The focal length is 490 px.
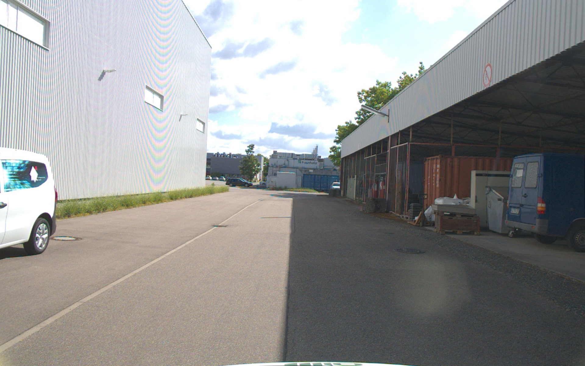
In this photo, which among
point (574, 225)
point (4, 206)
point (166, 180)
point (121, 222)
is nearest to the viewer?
point (4, 206)

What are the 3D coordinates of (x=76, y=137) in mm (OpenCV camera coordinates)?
(-9440, -1735, 21045)

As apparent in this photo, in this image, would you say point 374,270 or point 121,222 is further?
point 121,222

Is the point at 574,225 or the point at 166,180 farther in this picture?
the point at 166,180

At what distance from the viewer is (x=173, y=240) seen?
1226 centimetres

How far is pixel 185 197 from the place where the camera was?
31484 mm

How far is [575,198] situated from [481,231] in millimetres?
3841

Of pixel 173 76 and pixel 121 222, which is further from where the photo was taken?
pixel 173 76

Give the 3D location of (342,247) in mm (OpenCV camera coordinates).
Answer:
(1048, 1487, 11324)

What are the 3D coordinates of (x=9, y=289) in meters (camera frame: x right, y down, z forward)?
(-3.73, 1.35, 6.37)

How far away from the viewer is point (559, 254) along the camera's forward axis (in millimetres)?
10994

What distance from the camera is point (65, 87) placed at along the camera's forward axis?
19.7 meters

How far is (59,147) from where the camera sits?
19.6 metres

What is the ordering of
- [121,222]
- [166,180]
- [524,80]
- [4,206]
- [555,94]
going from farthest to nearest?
[166,180], [555,94], [524,80], [121,222], [4,206]

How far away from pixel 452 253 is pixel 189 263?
18.9ft

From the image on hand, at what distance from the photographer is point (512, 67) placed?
37.0 feet

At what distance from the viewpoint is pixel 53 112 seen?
18908 millimetres

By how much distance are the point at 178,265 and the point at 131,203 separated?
12927 millimetres

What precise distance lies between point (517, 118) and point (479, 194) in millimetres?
11597

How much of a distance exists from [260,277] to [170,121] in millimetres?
30665

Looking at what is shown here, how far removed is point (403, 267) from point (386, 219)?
1161cm

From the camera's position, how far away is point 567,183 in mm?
11872

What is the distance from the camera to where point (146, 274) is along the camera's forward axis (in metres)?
8.01
